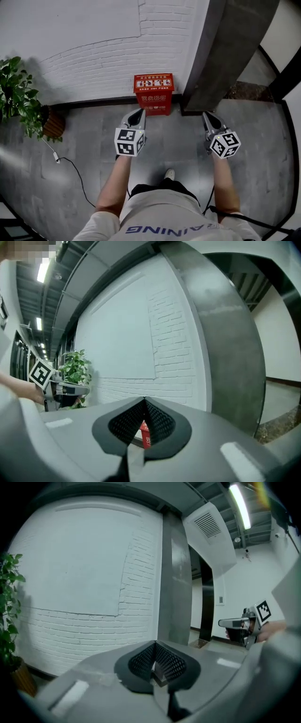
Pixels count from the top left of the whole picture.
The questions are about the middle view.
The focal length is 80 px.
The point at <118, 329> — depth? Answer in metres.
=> 1.126
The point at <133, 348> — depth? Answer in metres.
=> 0.977
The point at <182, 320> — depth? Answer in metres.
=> 0.721
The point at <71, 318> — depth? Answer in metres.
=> 2.402
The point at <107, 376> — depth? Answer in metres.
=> 1.201
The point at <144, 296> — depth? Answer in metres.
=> 0.936
